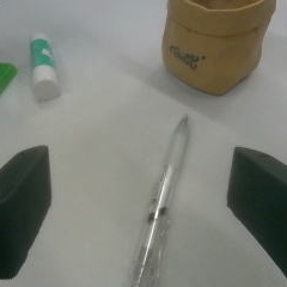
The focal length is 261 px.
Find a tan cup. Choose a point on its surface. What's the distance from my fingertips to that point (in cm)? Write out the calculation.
Where the fingertips would meet: pixel (136, 158), depth ~ 11.2 cm
Tan cup: pixel (217, 42), depth ~ 18.8 cm
Ahead = object depth - fingertip depth = 18.8 - 11.2 = 7.6 cm
Right of the fingertips ~ 6.5 cm
Down from the fingertips ~ -8.0 cm
Straight-line distance = sqrt(ahead**2 + right**2 + down**2) = sqrt(7.6**2 + 6.5**2 + (-8.0)**2) = 12.8 cm
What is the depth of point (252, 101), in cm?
21.7
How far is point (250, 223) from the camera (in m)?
0.09
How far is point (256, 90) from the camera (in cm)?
22.3
